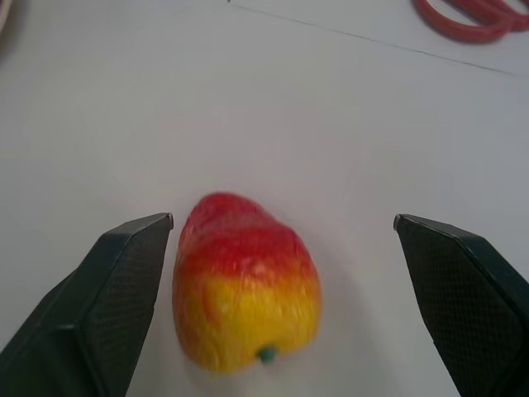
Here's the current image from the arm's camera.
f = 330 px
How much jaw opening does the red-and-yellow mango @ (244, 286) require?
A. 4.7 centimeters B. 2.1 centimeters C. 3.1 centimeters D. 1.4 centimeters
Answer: A
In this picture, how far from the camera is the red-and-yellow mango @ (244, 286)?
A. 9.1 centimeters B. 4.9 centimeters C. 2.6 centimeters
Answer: A
